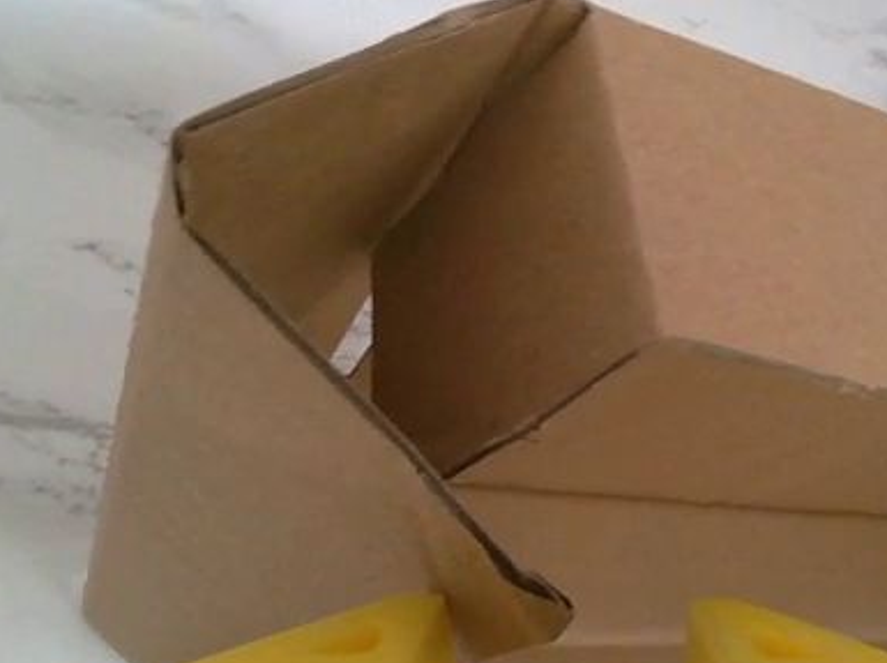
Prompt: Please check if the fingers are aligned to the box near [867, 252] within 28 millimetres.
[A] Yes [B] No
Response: [B] No

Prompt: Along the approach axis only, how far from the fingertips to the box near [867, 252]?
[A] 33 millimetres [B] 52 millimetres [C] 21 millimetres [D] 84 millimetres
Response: [A] 33 millimetres

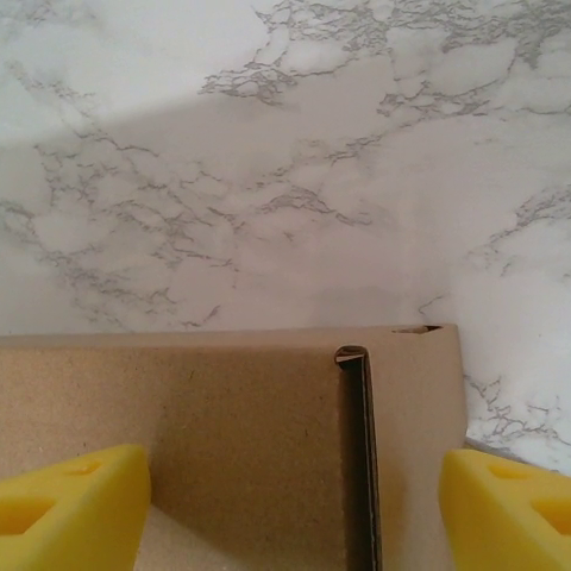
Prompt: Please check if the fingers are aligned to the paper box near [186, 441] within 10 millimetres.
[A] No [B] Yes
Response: [A] No

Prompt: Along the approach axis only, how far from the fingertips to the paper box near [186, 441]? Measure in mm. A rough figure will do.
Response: 6 millimetres

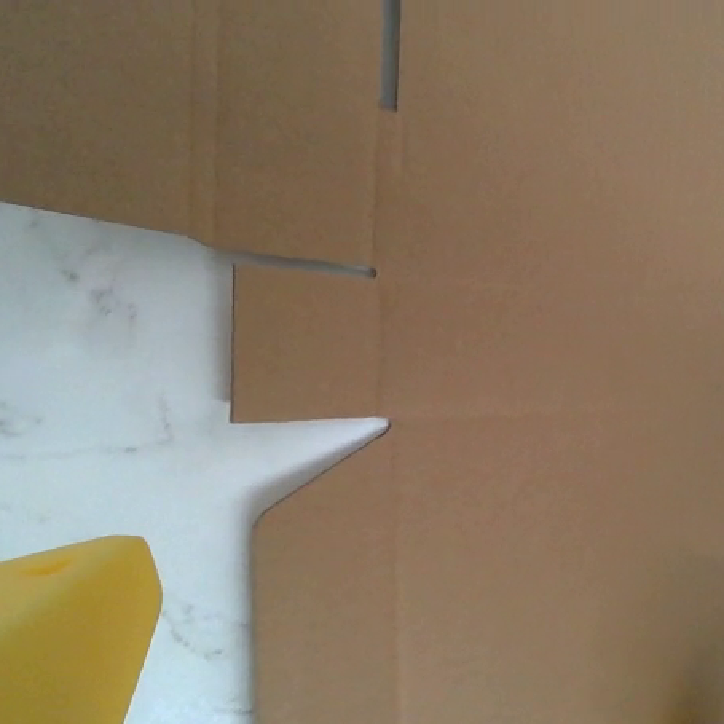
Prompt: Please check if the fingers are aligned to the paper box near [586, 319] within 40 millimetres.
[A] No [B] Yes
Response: [A] No

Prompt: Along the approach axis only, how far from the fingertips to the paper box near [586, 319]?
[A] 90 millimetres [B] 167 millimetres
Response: [B] 167 millimetres

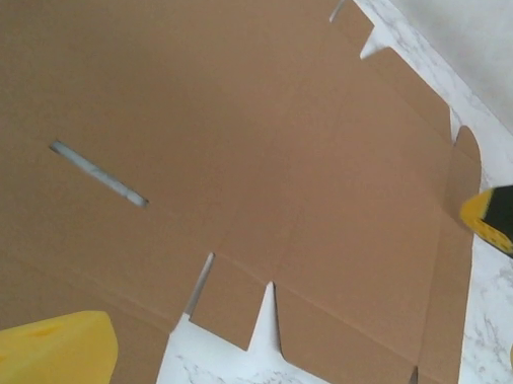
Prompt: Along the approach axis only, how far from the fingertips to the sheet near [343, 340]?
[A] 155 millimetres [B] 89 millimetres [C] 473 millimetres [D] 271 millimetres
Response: [A] 155 millimetres

